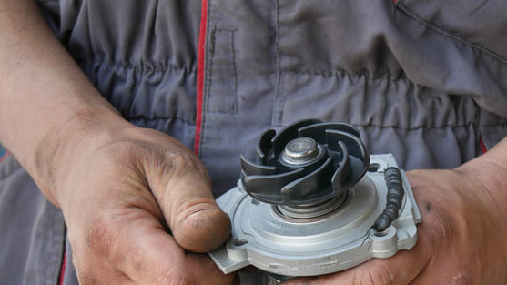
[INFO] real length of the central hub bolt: 0.018 metres
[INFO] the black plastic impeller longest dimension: 0.060 metres
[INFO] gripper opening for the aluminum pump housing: 0.086 metres
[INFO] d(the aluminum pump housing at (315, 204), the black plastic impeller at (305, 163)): 0.021 metres
